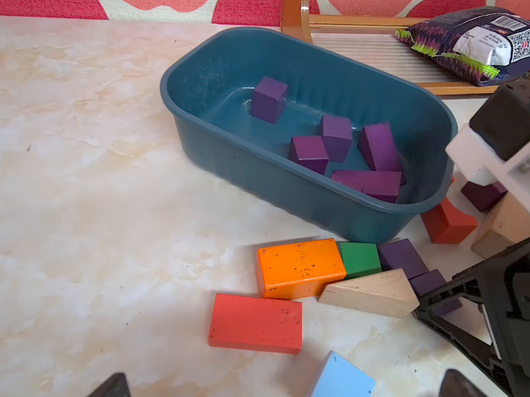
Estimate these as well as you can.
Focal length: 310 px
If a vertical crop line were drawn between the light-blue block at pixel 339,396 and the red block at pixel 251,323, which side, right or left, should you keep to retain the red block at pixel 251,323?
left
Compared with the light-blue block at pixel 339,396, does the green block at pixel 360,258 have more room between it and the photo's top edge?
no
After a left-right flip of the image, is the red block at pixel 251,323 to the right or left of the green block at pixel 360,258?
right
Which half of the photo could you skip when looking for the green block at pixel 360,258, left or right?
left
